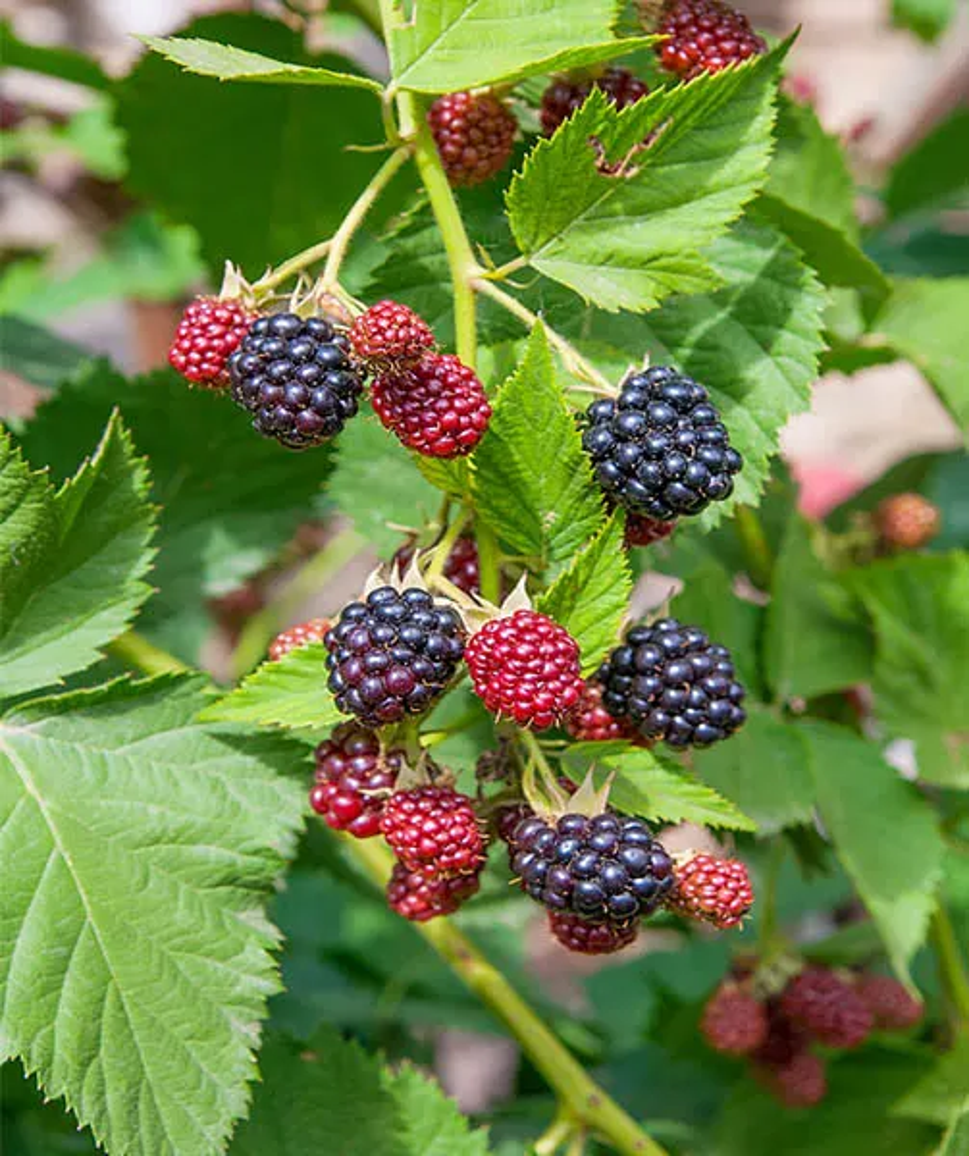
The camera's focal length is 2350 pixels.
Operator: Measured side to side, is the green leaf seen at column 650, row 187 larger than 0.68 inches? Return a boolean.
Robot: true
Operator: Along whichever side is longest, how long is the ripe black blackberry seen at column 592, row 866? A rough figure will do.
Robot: 1 inch
